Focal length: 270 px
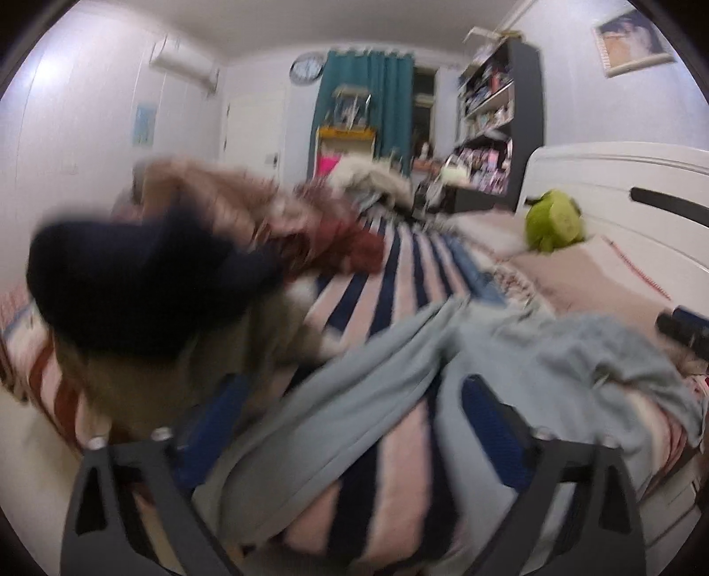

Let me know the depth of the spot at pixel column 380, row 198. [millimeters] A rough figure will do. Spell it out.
one thousand nine hundred forty-three millimetres
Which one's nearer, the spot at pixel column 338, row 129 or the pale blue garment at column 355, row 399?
the pale blue garment at column 355, row 399
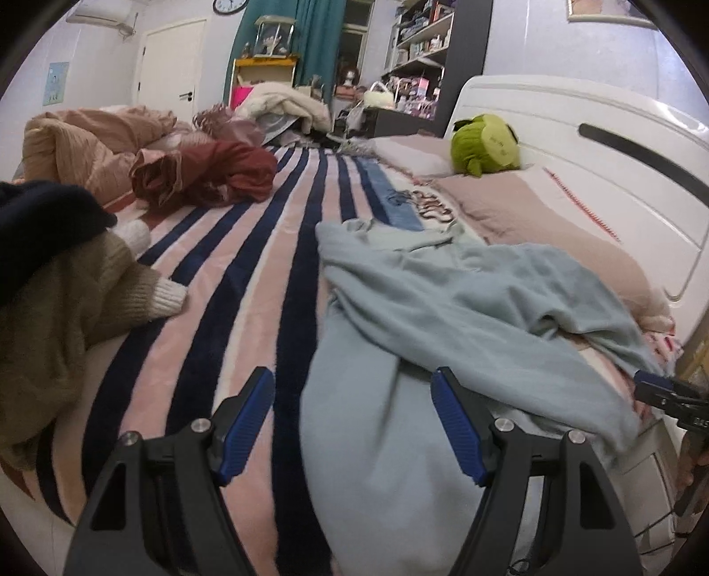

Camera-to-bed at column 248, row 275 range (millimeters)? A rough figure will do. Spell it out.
two hundred eighty-one millimetres
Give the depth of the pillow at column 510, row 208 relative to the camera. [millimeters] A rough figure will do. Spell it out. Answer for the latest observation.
four hundred sixty-nine millimetres
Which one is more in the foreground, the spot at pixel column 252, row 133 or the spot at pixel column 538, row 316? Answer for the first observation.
the spot at pixel column 538, row 316
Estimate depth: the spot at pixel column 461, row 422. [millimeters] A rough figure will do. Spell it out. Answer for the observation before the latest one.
two hundred twenty-five millimetres
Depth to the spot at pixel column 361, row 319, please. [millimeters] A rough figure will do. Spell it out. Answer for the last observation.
two hundred seventeen millimetres
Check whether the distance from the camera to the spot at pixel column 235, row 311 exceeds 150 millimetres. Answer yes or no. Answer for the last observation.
yes
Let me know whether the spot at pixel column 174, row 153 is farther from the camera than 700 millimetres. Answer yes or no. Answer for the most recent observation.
no
